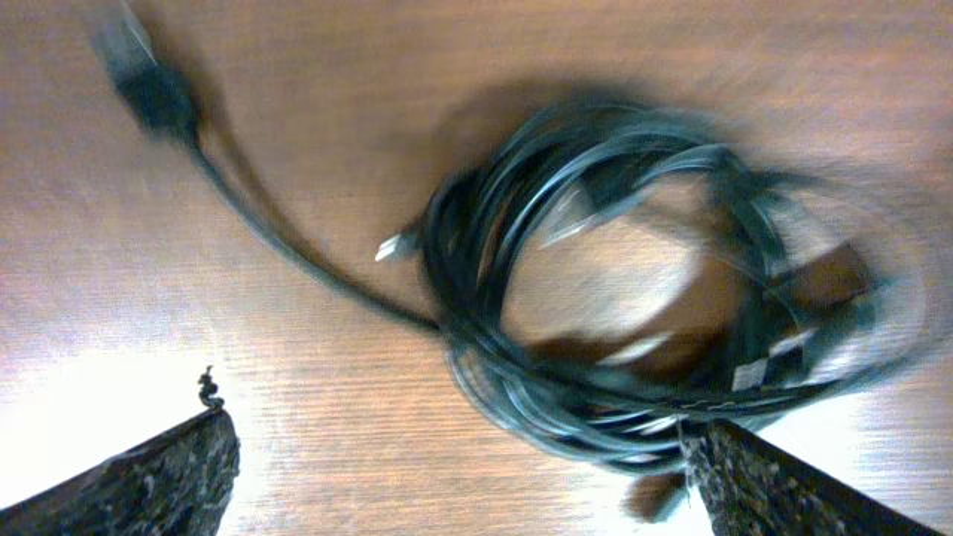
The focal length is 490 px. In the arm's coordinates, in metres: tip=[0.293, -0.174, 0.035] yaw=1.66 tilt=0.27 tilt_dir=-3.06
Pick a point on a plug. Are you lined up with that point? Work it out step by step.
Plug: at (154, 90)
Going straight down, the gripper lands at: (474, 365)
Offset right in the picture ≈ -0.081 m
Offset up in the picture ≈ 0.071 m
Picture right, in the arm's axes = (cos(yaw), sin(yaw)) = (cos(1.66), sin(1.66)) = (-0.089, 0.996)
Picture up, in the arm's axes = (-sin(yaw), cos(yaw)) = (-0.996, -0.089)
Move = offset right × picture right + offset up × picture up = -0.081 × (-0.089, 0.996) + 0.071 × (-0.996, -0.089) = (-0.064, -0.087) m
Goal = tip + move = (0.293, -0.174) + (-0.064, -0.087) = (0.229, -0.261) m
Distance to move = √((-0.064)² + (-0.087)²) = 0.108 m
Lined up (within 0.02 m)? 0.108 ≥ 0.02, so no
